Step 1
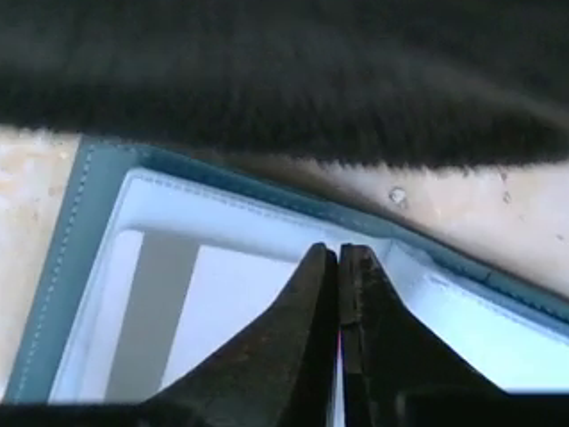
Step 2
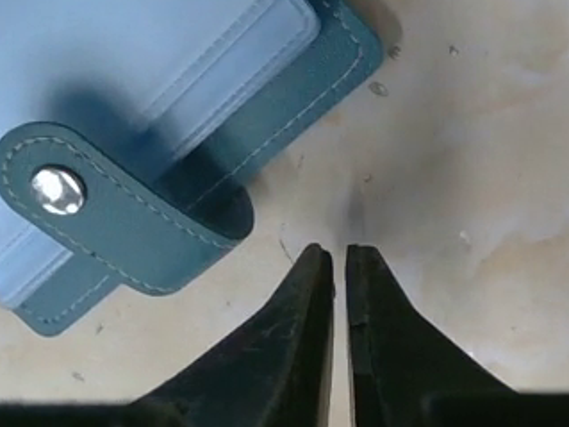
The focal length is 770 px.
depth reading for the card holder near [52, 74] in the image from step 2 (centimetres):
14
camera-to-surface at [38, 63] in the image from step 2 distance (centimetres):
14
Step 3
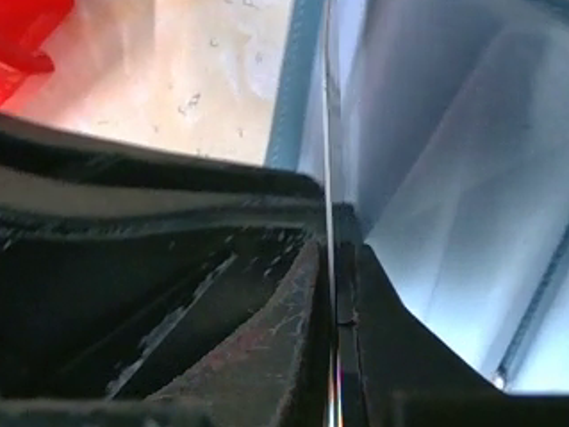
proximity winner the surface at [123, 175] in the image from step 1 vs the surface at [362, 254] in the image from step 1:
surface at [362, 254] in the image from step 1
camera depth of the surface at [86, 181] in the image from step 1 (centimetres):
20
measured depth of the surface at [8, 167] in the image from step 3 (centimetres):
15
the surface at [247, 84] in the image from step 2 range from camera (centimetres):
13
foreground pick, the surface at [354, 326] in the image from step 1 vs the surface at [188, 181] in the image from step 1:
surface at [354, 326] in the image from step 1
